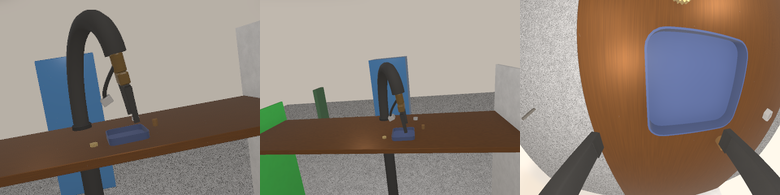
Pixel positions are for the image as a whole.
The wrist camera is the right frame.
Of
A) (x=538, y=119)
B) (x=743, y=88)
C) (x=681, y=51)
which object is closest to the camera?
(x=681, y=51)

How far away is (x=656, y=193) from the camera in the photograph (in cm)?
35.4

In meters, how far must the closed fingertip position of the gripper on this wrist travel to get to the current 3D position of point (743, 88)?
0.182

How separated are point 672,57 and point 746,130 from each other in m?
0.281

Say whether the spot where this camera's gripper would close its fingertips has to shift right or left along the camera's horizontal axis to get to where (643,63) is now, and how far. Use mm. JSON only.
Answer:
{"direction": "left", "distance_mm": 20}

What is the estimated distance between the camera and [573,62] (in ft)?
3.024

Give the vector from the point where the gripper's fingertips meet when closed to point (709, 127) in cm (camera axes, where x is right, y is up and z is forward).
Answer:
(8.6, -1.1, 7.3)

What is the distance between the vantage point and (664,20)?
0.362 feet

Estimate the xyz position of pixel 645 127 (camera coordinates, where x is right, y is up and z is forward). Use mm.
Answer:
(-8, -49, 177)

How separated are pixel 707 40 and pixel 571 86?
131.5cm

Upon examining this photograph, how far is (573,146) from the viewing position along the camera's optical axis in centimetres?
147.1

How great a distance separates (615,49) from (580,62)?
5.4 cm

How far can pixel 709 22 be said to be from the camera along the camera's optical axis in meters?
0.110

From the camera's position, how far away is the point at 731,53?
0.414 feet

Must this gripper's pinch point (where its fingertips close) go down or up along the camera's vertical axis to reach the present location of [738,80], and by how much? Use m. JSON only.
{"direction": "up", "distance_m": 0.063}

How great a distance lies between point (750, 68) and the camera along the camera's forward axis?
0.456ft

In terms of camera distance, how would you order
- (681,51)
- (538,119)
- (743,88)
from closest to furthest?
(681,51), (743,88), (538,119)

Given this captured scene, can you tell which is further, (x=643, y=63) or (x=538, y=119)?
(x=538, y=119)

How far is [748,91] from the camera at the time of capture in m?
0.159

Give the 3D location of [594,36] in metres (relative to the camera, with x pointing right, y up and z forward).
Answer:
(-0.069, 0.076, 0.113)

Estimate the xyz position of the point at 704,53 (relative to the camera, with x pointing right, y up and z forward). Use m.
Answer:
(0.071, 0.058, 0.126)

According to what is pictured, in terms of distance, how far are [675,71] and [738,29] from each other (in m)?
0.128

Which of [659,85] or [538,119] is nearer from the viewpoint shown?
[659,85]

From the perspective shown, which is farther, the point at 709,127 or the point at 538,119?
the point at 538,119

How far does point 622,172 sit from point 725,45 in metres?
0.354

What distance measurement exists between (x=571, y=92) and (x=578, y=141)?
0.862 m

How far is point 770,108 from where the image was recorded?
0.619 ft
